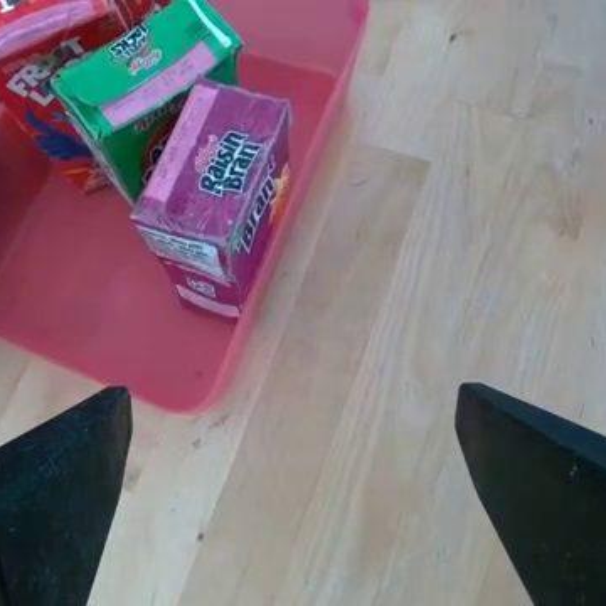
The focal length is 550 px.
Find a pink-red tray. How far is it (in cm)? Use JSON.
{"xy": [31, 266], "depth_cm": 35.2}
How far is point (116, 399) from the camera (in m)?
0.098
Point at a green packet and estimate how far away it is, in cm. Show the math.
Position in the image: (122, 90)
Edges: (87, 143), (241, 40)
Size in pixels = √((241 − 87)² + (143 − 40)²) = 185 px
Real size ≈ 8.0 cm
Distance from the camera = focal length × real size ÷ size in pixels = 550 × 8.0 ÷ 185 = 23.8 cm
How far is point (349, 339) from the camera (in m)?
0.314
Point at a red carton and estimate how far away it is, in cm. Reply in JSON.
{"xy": [21, 36], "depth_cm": 24.2}
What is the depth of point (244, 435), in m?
0.307
